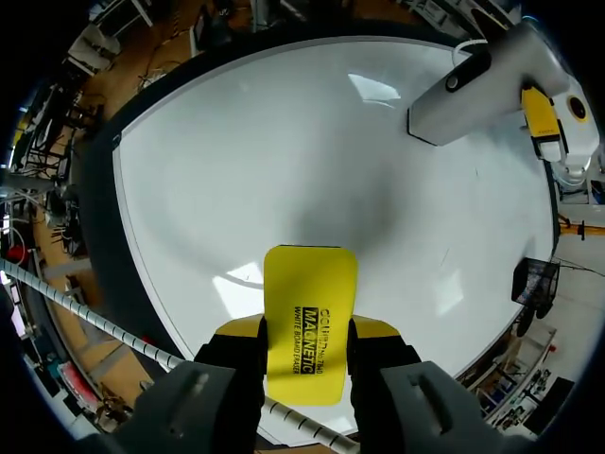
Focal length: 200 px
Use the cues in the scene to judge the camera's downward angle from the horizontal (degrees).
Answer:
87
